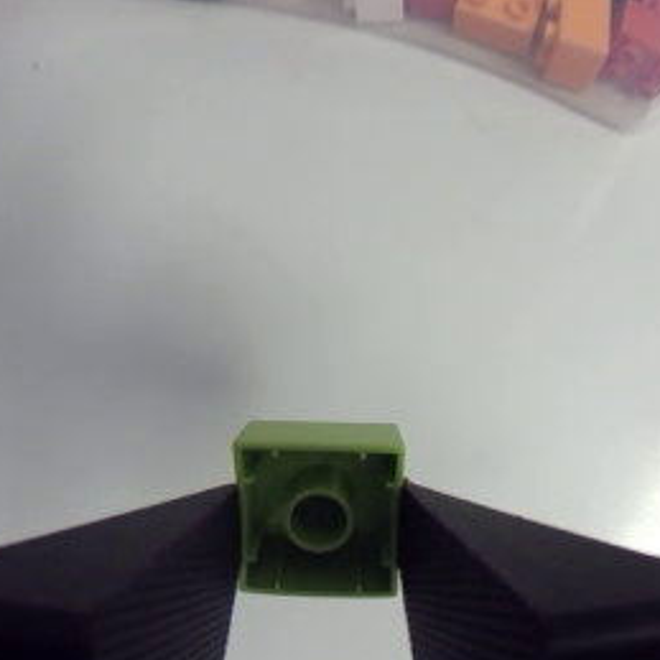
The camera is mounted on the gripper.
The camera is 20.4 cm above the table.
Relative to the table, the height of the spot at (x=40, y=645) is 16.7 cm.
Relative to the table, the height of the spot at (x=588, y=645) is 16.1 cm.
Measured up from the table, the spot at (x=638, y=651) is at 16.1 cm.
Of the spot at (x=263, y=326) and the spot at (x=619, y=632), the spot at (x=619, y=632) is higher.
